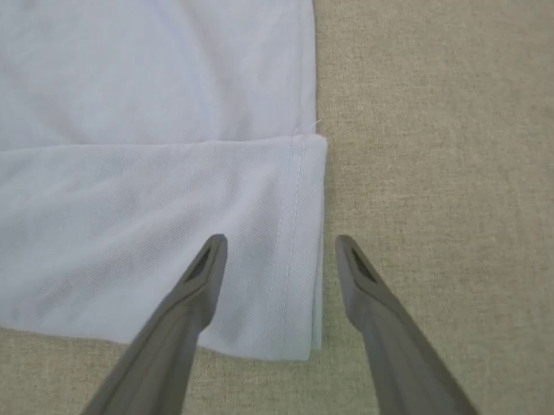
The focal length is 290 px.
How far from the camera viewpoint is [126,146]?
16.0 centimetres

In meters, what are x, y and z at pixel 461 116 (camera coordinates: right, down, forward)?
(0.104, -0.052, 0.157)

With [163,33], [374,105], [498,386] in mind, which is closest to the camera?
[498,386]

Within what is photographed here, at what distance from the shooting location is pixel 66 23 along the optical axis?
20.4cm

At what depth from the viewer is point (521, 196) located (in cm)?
14.2

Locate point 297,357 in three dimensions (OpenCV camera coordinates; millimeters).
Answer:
(9, 67, 126)

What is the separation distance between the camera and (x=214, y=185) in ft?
0.490

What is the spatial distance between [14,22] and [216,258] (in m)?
0.272

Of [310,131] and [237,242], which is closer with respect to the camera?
[237,242]

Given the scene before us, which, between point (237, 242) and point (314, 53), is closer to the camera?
point (237, 242)

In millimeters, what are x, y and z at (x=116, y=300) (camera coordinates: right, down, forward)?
(-77, 45, 137)

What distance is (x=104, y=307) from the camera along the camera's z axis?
13.7 cm

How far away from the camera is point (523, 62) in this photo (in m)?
0.171

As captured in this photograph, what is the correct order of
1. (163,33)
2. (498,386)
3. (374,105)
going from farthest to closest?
(163,33)
(374,105)
(498,386)

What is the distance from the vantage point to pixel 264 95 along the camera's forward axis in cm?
16.7

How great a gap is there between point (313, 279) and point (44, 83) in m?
0.209

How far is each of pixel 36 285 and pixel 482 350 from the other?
213 mm

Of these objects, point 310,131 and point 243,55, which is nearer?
point 310,131

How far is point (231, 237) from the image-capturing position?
137 mm

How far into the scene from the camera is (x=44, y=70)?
0.610ft

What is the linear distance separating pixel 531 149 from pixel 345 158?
0.338ft

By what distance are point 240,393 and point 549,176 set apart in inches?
7.55

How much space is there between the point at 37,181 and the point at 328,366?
18.0cm
